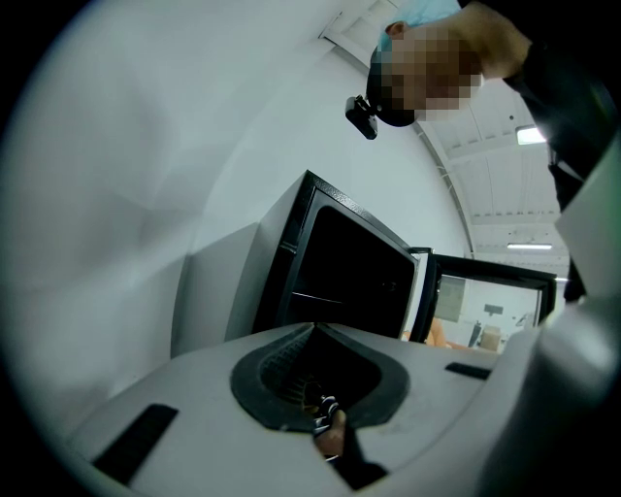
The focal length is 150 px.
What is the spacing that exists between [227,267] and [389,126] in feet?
5.034

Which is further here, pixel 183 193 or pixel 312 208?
pixel 183 193

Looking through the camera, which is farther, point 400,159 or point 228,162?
point 400,159

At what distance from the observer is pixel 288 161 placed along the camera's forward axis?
1.713 feet

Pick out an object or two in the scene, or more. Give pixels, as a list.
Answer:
- open fridge (348, 272)

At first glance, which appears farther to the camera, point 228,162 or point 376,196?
point 376,196

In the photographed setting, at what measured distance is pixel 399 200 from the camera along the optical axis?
3.039ft

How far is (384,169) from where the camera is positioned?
0.852 meters

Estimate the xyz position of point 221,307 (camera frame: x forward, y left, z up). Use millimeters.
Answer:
(413, 291, -190)

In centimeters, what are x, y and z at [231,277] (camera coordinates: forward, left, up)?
(42.9, 25.6, -9.1)

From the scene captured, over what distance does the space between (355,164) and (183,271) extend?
2.910ft

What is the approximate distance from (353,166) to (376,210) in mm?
279

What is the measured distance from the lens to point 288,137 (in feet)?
1.705

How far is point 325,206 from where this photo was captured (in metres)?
0.204

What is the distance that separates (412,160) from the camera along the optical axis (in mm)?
1105

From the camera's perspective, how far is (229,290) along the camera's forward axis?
0.426 m

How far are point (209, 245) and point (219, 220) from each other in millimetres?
82

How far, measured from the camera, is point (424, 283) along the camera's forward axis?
0.941 feet
